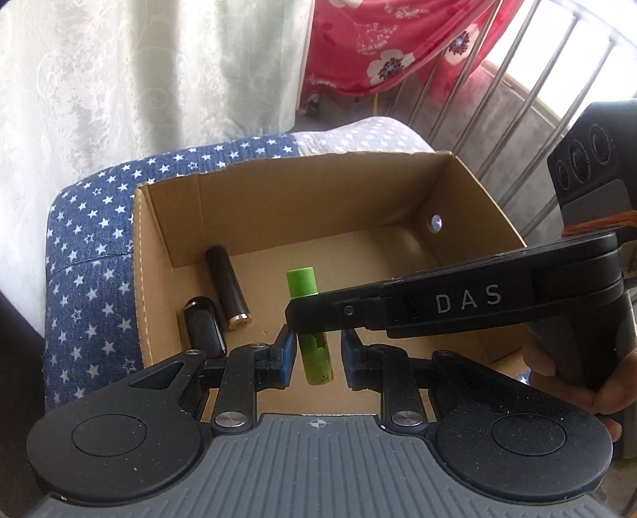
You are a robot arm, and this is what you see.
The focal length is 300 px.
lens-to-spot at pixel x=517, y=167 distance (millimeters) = 857
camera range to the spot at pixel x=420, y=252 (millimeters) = 343
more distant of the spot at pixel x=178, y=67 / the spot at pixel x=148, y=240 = spot at pixel x=178, y=67
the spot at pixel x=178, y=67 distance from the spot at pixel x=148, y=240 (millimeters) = 650
